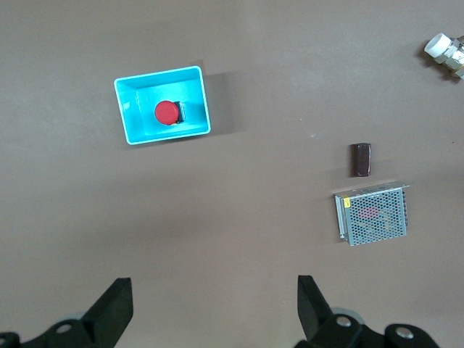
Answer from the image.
What left/right and up/down correction puts the red button at (x=167, y=112) dead ahead of the jaws?
left 98 mm, then up 140 mm

Give the along-axis distance from the fingertip plane to the red button at (x=167, y=112).
299 mm

